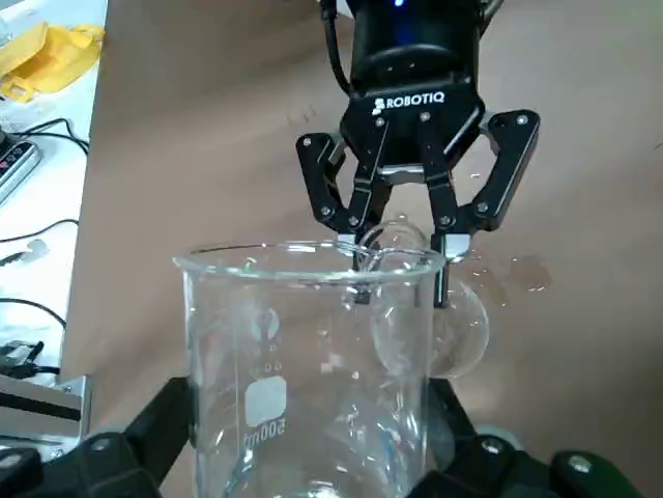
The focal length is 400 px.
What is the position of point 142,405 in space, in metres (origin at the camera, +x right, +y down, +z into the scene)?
(-0.180, 0.142, 0.377)

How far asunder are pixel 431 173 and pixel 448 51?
63 millimetres

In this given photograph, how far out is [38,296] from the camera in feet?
1.584

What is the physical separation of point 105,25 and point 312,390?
38.90 inches

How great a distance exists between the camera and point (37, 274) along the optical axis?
19.81 inches

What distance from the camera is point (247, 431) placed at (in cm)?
13.7

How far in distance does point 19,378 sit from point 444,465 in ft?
1.542

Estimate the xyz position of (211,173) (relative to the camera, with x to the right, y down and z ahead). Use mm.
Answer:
(-156, -104, 516)

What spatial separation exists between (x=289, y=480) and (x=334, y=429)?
0.077 feet

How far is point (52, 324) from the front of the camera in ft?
1.495

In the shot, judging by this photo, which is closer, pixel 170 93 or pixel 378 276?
pixel 378 276

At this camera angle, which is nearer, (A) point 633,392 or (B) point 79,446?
(B) point 79,446

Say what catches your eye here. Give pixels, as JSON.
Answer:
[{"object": "beaker", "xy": [310, 363]}]

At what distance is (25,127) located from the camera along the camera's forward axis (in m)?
0.706

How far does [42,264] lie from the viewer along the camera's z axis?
51.1cm

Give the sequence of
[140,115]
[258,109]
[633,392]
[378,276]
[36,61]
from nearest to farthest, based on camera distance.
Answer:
1. [378,276]
2. [633,392]
3. [258,109]
4. [140,115]
5. [36,61]

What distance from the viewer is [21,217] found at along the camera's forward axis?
57.5 cm

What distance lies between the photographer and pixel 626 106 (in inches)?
16.21
